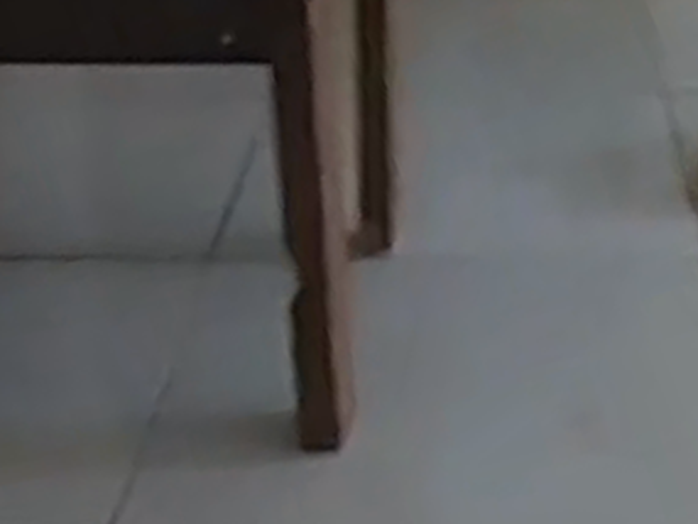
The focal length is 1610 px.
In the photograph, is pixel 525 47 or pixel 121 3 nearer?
pixel 121 3

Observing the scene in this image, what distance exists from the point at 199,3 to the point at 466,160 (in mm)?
663

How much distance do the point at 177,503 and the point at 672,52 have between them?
1.09 m

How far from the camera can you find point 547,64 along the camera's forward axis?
71.41 inches

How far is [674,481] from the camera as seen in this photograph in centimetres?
102.8

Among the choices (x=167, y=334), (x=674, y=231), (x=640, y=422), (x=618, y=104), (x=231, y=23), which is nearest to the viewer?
(x=231, y=23)

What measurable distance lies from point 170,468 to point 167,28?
0.941 feet

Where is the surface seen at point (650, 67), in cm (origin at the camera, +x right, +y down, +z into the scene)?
(32.9, -21.4, 179.6)

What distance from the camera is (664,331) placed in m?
1.21

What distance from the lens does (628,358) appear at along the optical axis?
117.9cm

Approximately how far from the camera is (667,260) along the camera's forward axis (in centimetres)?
131.8

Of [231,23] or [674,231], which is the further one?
[674,231]

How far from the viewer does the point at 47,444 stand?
3.562ft

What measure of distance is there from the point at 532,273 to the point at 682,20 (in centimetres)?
79.6

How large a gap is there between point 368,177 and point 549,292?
166 millimetres

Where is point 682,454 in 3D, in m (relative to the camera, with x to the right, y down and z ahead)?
(0.211, 0.122, 1.057)

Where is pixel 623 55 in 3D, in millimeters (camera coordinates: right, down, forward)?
(306, -232, 1827)

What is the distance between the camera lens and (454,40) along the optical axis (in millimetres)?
1928

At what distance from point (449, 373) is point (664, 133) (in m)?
0.52

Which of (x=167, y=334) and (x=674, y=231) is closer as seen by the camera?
(x=167, y=334)

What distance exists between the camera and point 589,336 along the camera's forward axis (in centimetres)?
120.9

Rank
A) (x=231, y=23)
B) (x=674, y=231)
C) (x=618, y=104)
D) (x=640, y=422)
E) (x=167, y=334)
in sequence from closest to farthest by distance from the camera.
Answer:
(x=231, y=23) < (x=640, y=422) < (x=167, y=334) < (x=674, y=231) < (x=618, y=104)

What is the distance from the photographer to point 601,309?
1.25 m
